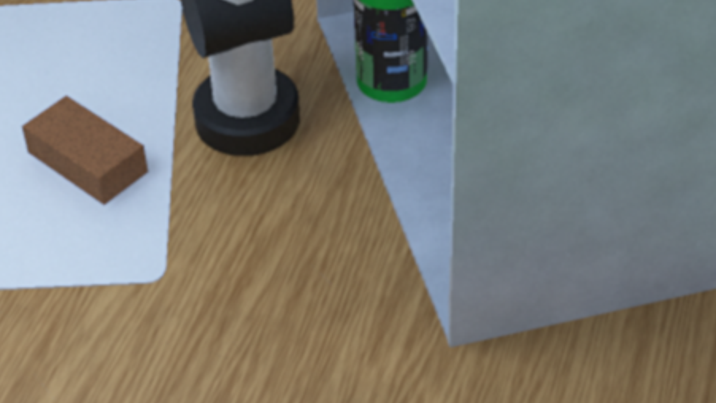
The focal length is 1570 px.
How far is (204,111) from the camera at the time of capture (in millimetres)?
1478

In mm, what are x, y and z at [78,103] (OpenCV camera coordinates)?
(-267, -93, 1484)

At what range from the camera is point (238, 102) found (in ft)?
4.782

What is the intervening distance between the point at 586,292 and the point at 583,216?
95 mm

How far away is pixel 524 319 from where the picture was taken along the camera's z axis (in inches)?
51.96

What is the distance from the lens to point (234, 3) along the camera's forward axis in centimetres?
137.2

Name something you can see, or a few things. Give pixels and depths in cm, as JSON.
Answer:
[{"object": "box", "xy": [84, 149], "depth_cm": 143.9}, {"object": "bottle", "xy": [386, 29], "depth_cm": 145.6}]

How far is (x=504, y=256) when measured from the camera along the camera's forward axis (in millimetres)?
1255

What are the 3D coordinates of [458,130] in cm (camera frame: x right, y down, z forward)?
(7.2, -5.1, 114.2)

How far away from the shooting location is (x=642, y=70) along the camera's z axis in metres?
1.149

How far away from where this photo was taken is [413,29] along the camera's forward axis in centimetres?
146.5

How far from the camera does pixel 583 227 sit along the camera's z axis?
1256 mm
